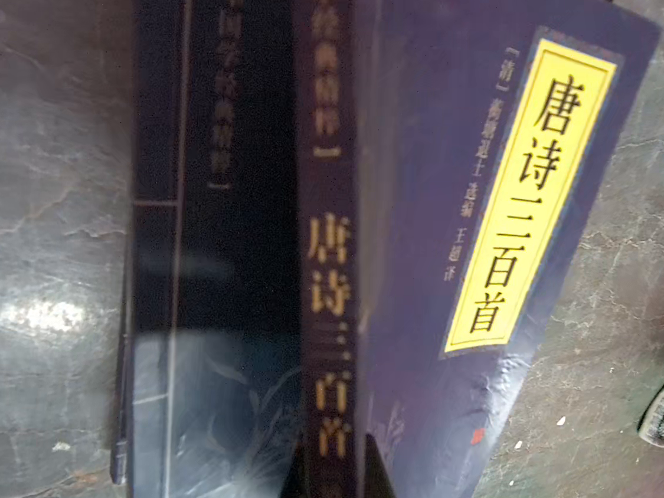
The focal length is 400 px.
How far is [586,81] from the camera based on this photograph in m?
0.109

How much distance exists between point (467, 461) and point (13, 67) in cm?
19.6

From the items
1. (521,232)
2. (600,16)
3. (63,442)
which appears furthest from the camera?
(63,442)

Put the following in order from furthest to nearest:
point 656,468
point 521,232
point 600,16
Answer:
point 656,468
point 521,232
point 600,16

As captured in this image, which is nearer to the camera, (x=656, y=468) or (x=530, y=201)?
(x=530, y=201)

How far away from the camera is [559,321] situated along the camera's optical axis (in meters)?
0.275

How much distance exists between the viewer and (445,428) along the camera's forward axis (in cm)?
14.5

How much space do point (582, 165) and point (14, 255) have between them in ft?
0.590

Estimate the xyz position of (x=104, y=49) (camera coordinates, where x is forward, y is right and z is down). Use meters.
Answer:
(0.113, -0.066, -0.054)

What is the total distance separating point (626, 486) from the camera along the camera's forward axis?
48.0 centimetres

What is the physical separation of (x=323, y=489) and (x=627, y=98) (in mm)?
134

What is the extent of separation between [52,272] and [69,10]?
0.246 ft

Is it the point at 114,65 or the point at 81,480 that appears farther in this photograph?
the point at 81,480

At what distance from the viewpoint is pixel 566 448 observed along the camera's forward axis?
36.2 centimetres

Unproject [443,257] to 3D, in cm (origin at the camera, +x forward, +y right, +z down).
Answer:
(11.4, 3.2, 0.2)

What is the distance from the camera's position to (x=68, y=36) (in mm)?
109

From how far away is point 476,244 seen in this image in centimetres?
11.8

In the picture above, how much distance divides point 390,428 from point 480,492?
252 millimetres

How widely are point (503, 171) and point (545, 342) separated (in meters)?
0.211

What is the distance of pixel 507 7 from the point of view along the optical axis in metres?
0.090

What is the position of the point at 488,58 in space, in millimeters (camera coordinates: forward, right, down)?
(93, 37, -43)

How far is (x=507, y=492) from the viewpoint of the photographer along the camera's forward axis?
1.128 feet

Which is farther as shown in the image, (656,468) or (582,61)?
(656,468)
